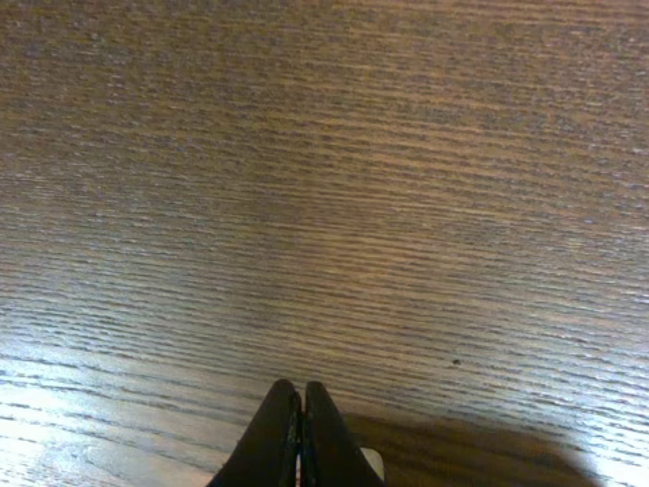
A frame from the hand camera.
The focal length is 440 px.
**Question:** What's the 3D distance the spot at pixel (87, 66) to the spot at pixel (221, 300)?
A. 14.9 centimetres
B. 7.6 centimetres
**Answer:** B. 7.6 centimetres

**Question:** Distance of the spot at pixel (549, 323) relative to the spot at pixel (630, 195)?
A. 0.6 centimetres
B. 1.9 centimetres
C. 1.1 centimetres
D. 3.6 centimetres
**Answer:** D. 3.6 centimetres

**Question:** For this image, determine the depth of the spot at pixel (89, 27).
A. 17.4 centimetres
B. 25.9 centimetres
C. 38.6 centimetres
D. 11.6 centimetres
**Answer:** D. 11.6 centimetres

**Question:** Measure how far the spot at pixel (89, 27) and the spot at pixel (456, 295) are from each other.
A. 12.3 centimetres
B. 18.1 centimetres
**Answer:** A. 12.3 centimetres

